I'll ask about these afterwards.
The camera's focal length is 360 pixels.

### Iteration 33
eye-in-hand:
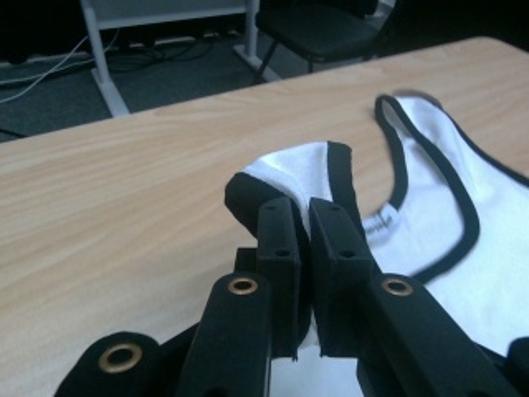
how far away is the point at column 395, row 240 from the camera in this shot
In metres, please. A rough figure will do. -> 0.22 m
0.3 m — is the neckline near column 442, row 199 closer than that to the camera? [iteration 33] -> Yes

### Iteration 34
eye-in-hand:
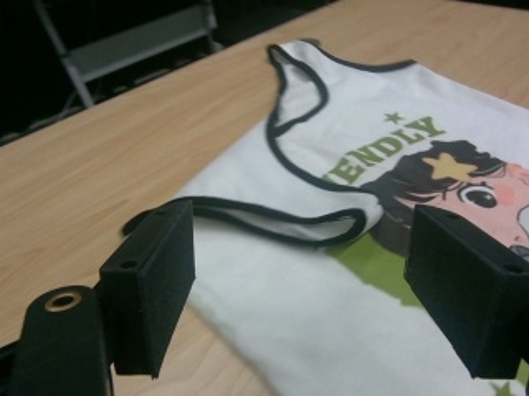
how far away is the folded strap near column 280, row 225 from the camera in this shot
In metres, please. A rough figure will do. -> 0.25 m
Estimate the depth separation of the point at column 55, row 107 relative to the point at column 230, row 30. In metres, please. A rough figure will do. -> 0.49 m
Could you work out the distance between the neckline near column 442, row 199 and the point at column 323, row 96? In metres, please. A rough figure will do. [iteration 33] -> 0.15 m
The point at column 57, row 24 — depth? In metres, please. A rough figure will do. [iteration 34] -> 1.60 m
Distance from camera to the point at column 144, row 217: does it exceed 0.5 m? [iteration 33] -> No
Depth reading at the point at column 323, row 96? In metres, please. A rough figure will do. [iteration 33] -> 0.34 m
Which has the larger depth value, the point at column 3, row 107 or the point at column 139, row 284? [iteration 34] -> The point at column 3, row 107
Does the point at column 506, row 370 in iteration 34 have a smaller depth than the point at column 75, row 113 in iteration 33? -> Yes
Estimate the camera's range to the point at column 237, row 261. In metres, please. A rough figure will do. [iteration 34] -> 0.24 m
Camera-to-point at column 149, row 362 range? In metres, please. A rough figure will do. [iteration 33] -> 0.05 m
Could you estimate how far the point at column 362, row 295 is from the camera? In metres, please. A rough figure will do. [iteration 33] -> 0.07 m
